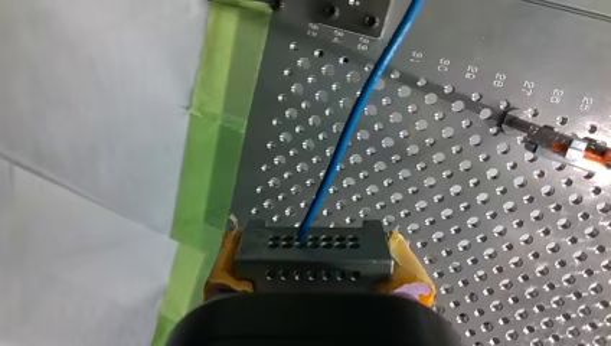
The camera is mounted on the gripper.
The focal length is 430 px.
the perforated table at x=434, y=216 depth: 342 mm.
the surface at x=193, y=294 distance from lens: 411 mm.
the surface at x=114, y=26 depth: 368 mm.
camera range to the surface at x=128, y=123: 386 mm.
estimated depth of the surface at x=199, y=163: 377 mm.
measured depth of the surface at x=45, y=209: 433 mm.
